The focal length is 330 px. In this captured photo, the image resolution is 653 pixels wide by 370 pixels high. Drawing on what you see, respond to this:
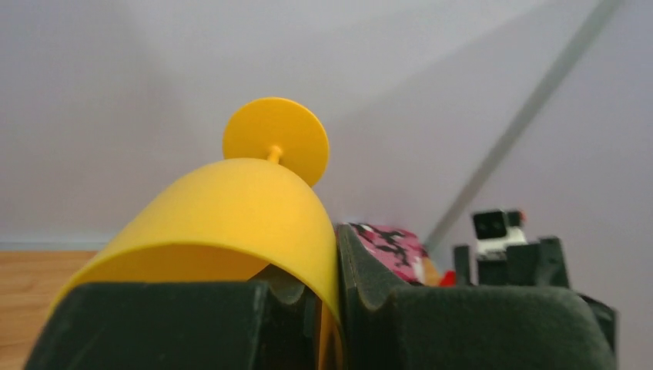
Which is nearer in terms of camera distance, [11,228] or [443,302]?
[443,302]

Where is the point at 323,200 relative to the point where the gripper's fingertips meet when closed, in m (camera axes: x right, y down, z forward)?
(-0.022, 0.012, 0.724)

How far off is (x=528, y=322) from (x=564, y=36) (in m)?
1.019

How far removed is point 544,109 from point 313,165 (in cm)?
87.8

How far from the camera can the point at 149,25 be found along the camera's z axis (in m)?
0.505

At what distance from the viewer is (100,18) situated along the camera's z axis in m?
0.478

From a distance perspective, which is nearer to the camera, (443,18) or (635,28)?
(443,18)

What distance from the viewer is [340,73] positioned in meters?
0.666

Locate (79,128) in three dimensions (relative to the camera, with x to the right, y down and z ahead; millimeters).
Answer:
(-431, -102, 561)

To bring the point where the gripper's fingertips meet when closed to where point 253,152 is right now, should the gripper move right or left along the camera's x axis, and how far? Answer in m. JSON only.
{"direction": "left", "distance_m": 0.053}

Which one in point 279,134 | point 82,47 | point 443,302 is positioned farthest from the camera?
point 82,47

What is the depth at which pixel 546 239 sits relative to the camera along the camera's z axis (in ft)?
1.222

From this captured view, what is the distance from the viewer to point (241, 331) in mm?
31

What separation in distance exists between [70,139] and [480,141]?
0.949 metres

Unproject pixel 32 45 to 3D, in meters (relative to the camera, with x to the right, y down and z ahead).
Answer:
(-0.430, -0.204, 0.472)

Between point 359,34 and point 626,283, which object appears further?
point 626,283

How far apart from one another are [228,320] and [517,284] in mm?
425

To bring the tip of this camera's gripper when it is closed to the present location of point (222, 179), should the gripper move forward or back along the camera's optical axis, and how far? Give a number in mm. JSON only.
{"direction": "back", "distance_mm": 43}

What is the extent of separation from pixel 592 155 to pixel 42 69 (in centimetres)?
108.3

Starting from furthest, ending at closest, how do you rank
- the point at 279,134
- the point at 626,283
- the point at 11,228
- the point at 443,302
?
the point at 626,283
the point at 11,228
the point at 279,134
the point at 443,302

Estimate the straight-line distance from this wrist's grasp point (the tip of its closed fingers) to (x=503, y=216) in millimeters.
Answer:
353

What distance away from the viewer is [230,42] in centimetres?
55.9

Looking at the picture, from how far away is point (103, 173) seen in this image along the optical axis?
0.624 metres

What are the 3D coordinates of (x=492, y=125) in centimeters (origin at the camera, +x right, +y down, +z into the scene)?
(44.4, -17.5, 91.7)

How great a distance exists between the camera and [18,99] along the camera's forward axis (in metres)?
0.505

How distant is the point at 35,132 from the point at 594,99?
44.62 inches

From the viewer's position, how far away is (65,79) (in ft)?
1.675
